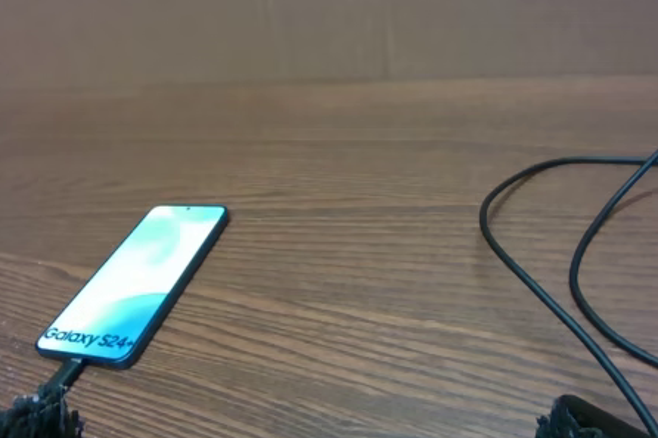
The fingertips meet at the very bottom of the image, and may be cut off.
am i left of the phone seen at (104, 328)
(Y/N)
N
How far ahead, along the approach direction, is the phone from the gripper fingers? Round it.
0.18 metres
